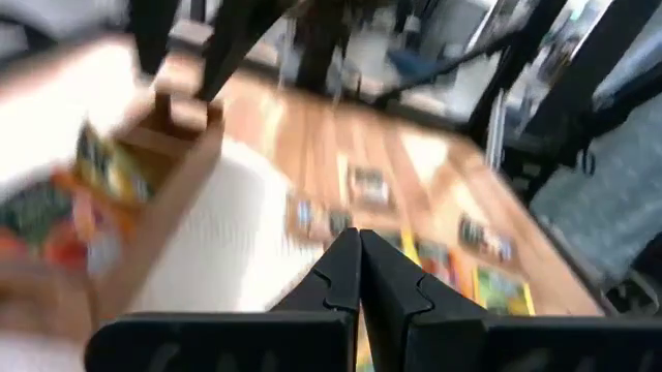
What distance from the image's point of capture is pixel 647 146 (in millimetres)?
2032

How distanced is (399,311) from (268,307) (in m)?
0.213

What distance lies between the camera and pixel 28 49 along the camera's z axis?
0.427 metres

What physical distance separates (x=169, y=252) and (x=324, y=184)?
0.201 m

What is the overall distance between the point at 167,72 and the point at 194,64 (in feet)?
0.243

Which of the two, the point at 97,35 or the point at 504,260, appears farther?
the point at 97,35

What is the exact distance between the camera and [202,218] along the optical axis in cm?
30.9

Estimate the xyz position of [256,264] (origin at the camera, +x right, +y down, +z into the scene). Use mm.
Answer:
(-66, 64, 286)

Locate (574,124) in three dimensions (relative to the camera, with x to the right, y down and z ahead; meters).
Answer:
(0.530, -0.141, 0.728)

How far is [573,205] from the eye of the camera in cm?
241.5

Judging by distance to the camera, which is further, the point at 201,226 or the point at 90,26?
the point at 90,26

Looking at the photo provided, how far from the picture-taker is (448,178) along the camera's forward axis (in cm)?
54.2

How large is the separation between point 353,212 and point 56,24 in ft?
1.695

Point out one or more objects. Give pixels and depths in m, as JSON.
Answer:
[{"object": "yellow-green sachet", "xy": [109, 169], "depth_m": 0.249}]

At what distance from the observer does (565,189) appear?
2554 millimetres

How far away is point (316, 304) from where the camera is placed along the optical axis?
0.198 feet

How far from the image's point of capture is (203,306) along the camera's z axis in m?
0.241

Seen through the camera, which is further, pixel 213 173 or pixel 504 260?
pixel 504 260
